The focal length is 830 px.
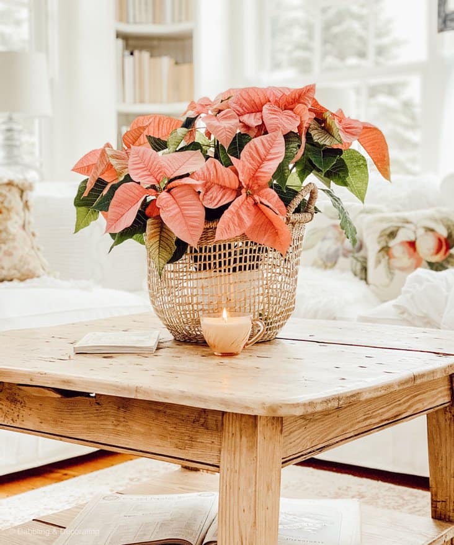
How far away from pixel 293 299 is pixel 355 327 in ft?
0.76

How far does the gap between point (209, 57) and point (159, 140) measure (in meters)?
3.00

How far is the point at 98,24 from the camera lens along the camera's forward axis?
4137 mm

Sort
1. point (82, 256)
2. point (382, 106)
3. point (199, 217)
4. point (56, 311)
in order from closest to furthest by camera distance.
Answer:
point (199, 217) → point (56, 311) → point (82, 256) → point (382, 106)

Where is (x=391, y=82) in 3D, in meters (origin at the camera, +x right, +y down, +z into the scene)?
(0.79, -0.91, 3.99)

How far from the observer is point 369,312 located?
232 cm

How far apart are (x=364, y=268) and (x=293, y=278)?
1366 millimetres

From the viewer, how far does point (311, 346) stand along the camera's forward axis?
54.8 inches

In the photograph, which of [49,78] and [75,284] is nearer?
[75,284]

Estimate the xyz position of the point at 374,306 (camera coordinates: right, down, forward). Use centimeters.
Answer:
(45, 10, 256)

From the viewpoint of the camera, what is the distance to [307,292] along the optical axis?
8.30 feet

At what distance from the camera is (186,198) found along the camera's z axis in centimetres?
126

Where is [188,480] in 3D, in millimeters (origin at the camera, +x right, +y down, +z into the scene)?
(-78, 426, 1710)

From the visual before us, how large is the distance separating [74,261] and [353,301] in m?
0.99

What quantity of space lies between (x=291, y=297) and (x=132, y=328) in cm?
36

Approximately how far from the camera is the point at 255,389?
3.34ft

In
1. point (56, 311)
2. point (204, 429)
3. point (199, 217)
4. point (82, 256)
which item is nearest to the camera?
point (204, 429)

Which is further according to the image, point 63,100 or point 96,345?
point 63,100

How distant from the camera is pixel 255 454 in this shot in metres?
0.99

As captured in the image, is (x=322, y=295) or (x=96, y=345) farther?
(x=322, y=295)

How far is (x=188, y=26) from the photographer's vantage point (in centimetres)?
431

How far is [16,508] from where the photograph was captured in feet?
6.62

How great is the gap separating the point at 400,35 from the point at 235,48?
2.99 feet
